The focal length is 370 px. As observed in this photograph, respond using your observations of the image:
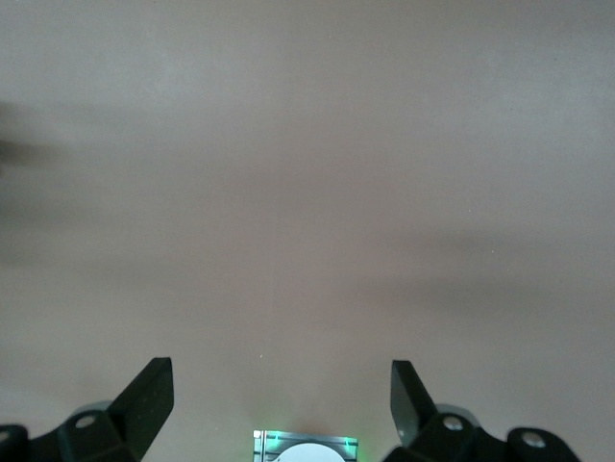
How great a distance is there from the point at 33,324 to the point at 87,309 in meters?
0.109

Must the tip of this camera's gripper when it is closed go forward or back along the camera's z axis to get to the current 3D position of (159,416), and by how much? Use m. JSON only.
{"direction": "back", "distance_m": 0.027}

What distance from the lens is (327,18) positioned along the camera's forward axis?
516 mm

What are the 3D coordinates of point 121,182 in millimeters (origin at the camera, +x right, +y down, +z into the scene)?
(-297, -79, 583)

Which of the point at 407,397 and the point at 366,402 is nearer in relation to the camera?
the point at 407,397

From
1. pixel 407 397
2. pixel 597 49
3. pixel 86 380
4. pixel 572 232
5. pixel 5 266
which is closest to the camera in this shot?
pixel 407 397

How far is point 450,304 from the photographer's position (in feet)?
2.019

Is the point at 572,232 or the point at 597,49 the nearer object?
the point at 597,49

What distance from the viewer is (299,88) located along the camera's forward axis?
54.0 centimetres

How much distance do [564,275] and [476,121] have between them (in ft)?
0.958

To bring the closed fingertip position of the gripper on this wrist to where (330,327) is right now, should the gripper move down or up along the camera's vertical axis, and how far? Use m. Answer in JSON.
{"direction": "down", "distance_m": 0.102}

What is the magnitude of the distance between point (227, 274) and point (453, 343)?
1.311 ft

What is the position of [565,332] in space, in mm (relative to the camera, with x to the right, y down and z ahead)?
(431, 168, 621)

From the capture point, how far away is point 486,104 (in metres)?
0.537

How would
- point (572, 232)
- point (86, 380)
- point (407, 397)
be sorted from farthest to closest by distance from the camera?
point (86, 380)
point (572, 232)
point (407, 397)

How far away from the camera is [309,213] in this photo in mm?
585

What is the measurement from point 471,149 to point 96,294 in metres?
0.653

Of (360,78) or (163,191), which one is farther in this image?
(163,191)

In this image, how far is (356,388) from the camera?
66.0 centimetres

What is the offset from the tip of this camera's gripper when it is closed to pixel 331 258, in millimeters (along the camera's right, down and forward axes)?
(45, -18, 439)

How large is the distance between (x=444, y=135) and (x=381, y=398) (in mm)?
463

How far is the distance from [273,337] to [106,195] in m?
0.358

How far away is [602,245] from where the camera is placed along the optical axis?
58.3 centimetres

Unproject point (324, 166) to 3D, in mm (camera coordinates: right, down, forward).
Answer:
(22, -100, 567)

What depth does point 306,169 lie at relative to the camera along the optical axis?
56.9 centimetres

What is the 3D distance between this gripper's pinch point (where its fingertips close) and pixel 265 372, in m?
0.534

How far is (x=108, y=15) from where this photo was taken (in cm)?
52.5
